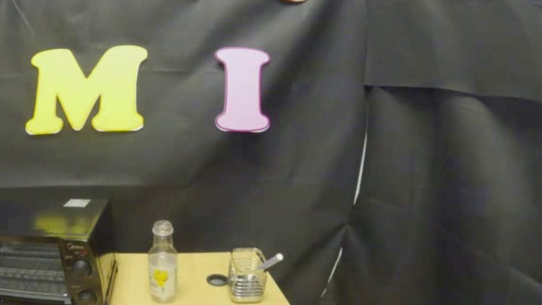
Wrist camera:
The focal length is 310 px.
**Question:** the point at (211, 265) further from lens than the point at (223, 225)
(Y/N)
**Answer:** N

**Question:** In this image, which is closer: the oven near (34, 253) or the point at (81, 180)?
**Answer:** the oven near (34, 253)

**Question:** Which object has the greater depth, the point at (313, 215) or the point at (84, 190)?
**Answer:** the point at (313, 215)

